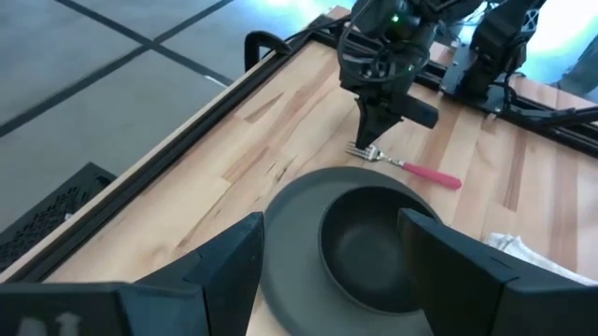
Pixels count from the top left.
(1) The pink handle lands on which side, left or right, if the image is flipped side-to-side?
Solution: Left
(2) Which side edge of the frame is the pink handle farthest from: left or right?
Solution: Left
